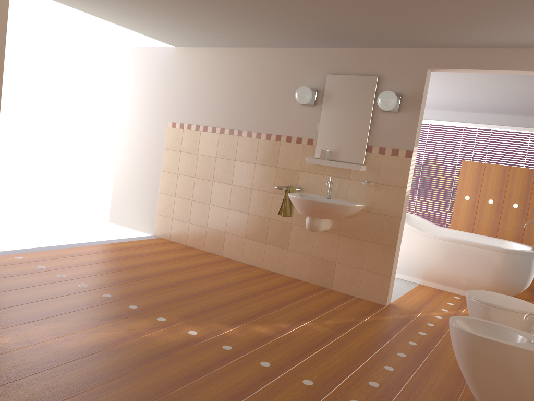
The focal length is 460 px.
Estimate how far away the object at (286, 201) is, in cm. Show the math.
Edges: (289, 185), (285, 217)
Actual size ≈ 30.4 cm
Apparent size = sqrt((289 - 285)^2 + (217 - 185)^2) = 32 px
Depth = focal length * actual size / apparent size = 460 * 30.4 / 32 = 437.0 cm
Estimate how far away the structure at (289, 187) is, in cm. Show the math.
Edges: (274, 187), (301, 188)
Actual size ≈ 26.0 cm
Apparent size = sqrt((301 - 274)^2 + (188 - 187)^2) = 27 px
Depth = focal length * actual size / apparent size = 460 * 26.0 / 27 = 443.0 cm
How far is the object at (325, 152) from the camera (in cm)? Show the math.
Edges: (326, 144), (324, 159)
Actual size ≈ 14.5 cm
Apparent size = sqrt((326 - 324)^2 + (159 - 144)^2) = 15 px
Depth = focal length * actual size / apparent size = 460 * 14.5 / 15 = 444.7 cm
